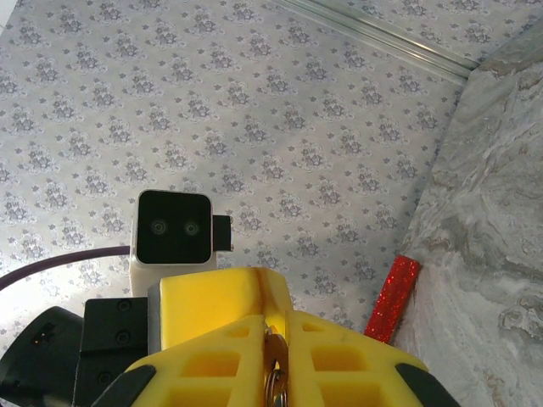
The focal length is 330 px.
- depth to point (445, 145) (meters): 0.632
- depth to point (95, 29) (meters): 0.698
- depth to point (205, 65) (meters): 0.698
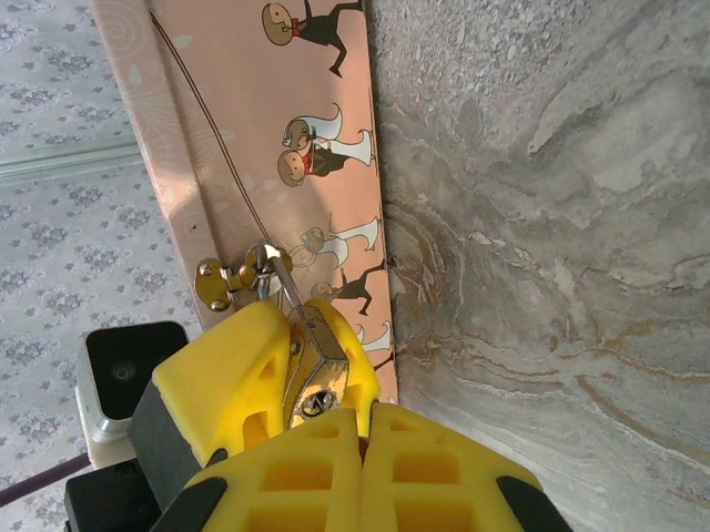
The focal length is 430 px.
- depth to the tiny brass padlock at (323, 371) (meters): 0.111
- depth to point (78, 210) (meters): 0.718
- depth to point (183, 243) (meters): 0.138
